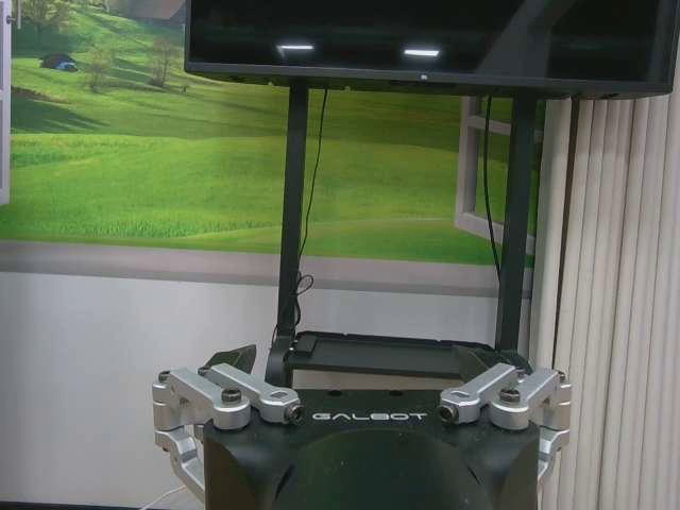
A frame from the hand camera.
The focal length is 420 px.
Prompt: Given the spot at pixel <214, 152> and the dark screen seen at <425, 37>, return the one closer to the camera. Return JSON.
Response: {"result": "dark screen seen at <425, 37>"}

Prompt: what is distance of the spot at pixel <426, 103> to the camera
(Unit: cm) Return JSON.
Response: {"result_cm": 106.5}

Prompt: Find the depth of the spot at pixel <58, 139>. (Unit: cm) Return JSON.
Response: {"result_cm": 106.7}

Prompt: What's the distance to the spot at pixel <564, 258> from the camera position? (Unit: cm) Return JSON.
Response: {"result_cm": 96.4}

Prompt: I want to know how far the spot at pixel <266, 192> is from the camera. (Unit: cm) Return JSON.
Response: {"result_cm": 107.9}

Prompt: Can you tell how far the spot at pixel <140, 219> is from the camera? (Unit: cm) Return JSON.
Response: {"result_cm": 108.1}

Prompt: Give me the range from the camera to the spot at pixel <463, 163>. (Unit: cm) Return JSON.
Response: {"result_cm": 107.6}

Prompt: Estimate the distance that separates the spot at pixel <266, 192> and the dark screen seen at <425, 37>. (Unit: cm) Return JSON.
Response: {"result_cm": 51.8}

